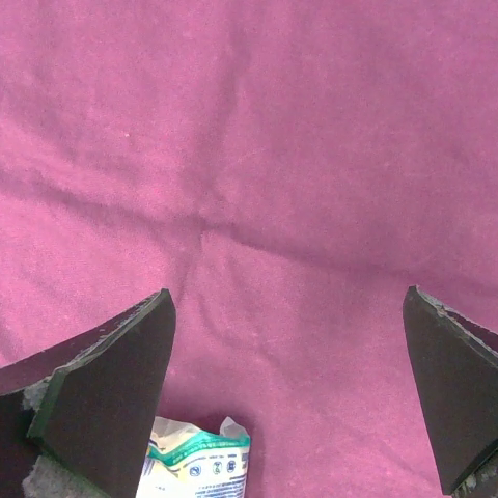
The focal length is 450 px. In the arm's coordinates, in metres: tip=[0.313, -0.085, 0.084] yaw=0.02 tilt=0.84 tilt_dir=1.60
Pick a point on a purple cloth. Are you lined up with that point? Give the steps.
Purple cloth: at (283, 158)
Spot straight below the gripper: (291, 277)
Gap right in the picture ≈ -0.004 m
Gap up in the picture ≈ 0.059 m
Picture right, in the arm's axes = (cos(yaw), sin(yaw)) = (cos(0.02), sin(0.02)) = (1.000, 0.020)
Picture up, in the arm's axes = (-sin(yaw), cos(yaw)) = (-0.020, 1.000)
Move = gap right × picture right + gap up × picture up = -0.004 × (1.000, 0.020) + 0.059 × (-0.020, 1.000) = (-0.005, 0.059) m
Goal = tip + move = (0.313, -0.085) + (-0.005, 0.059) = (0.308, -0.026) m
Length of the move = √((-0.005)² + 0.059²) = 0.059 m
Lined up (within 0.02 m)? 0.059 ≥ 0.02, so no
